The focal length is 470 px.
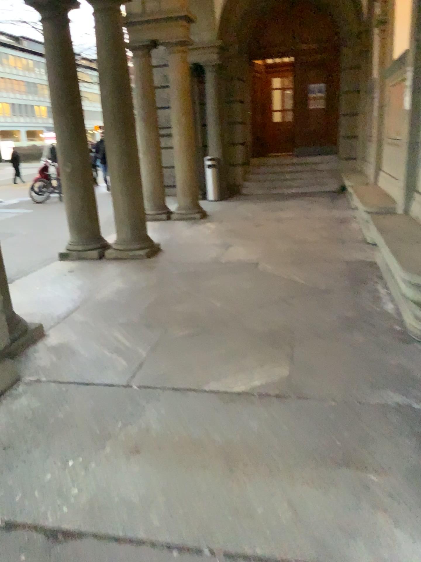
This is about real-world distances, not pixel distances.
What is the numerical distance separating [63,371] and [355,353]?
1.92m

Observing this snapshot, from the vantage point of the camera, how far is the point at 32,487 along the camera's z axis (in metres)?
2.07

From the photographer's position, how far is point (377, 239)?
407cm

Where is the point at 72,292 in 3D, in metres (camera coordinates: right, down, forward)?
(-1.37, 0.17, 4.65)

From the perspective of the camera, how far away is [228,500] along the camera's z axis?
6.36 ft

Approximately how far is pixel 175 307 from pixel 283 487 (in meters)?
2.26

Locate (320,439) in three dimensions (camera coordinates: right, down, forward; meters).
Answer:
(0.54, 0.80, 2.27)

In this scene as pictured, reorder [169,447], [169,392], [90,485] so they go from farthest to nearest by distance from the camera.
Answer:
[169,392] > [169,447] > [90,485]

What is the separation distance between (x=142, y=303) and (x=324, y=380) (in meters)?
1.98

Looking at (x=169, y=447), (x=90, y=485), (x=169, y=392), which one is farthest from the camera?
(x=169, y=392)

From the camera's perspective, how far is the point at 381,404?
2506 millimetres

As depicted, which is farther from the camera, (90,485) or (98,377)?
(98,377)

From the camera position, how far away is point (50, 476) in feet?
7.00

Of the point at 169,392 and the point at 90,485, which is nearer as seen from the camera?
the point at 90,485

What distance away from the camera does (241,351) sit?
126 inches

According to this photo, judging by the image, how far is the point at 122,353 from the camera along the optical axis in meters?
3.28

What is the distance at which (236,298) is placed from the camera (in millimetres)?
4184

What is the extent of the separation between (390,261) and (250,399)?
166cm

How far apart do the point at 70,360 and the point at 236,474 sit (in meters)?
1.60

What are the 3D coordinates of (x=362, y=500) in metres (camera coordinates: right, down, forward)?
(0.62, 0.92, 1.89)

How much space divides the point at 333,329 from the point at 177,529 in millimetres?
2012

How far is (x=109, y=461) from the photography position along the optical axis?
2.21 meters
